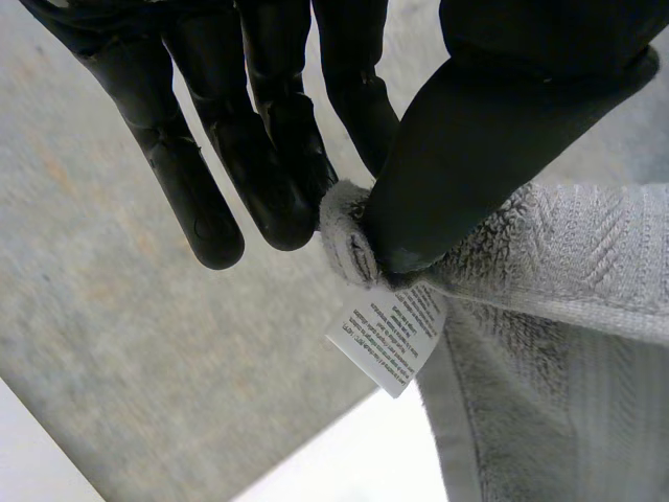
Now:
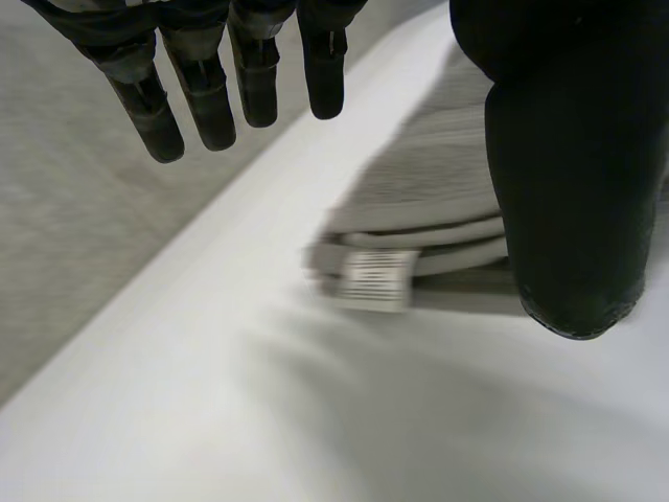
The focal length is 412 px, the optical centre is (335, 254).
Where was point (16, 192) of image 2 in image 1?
[337, 305]
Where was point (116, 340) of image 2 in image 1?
[396, 440]
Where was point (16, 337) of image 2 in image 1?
[312, 405]
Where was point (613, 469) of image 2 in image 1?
out of view
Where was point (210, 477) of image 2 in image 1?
out of view
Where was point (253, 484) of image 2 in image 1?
out of view
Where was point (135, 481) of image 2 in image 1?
out of view
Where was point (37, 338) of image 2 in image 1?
[323, 408]
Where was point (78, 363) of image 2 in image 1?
[362, 445]
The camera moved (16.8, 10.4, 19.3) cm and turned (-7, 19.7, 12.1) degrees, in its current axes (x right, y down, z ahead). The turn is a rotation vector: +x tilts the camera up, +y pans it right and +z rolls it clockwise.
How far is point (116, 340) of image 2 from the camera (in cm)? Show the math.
In image 1: (396, 440)
Lens distortion: small
Without the rotation = (396, 440) rotated by (7, -19.7, -12.1) degrees = (285, 380)
Disparity in x = 285 − 116 = 169 px
Pixels from centre = 285 − 335 = -50 px
Depth = (focal length × move right − pixels from centre × move ahead) / disparity = (412 × 16.8 − (-50) × 19.3) / 169 = (6921.6 − (-965)) / 169 = 7886.6 / 169 = 46.7 cm
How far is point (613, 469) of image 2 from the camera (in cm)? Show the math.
In image 1: out of view, so can't triangulate
Depth by eye ≈ 13.7 cm
